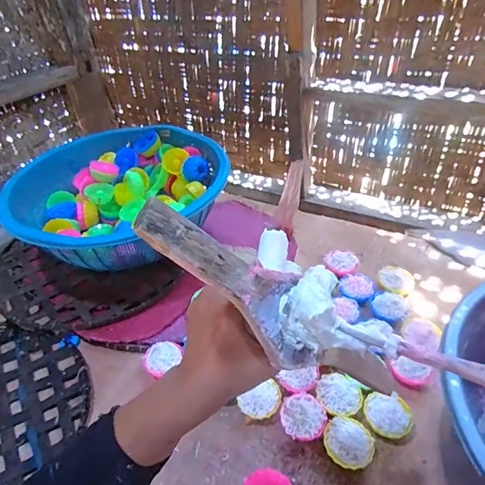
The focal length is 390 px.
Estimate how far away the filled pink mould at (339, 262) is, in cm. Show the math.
Opposite edges: (322, 262), (359, 262)
Actual span ≈ 7.3 cm
Span in the image = 359 - 322 = 37 px
Distance from the camera = focal length × actual span / span in the image = 390 × 7.3 / 37 = 76.9 cm
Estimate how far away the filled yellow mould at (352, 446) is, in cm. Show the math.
Opposite edges: (349, 417), (349, 469)
Actual span ≈ 6.9 cm
Span in the image = 469 - 417 = 52 px
Distance from the camera = focal length × actual span / span in the image = 390 × 6.9 / 52 = 51.8 cm
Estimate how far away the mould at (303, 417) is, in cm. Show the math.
Opposite edges: (303, 392), (303, 441)
Actual span ≈ 6.8 cm
Span in the image = 441 - 392 = 49 px
Distance from the camera = focal length × actual span / span in the image = 390 × 6.8 / 49 = 54.1 cm
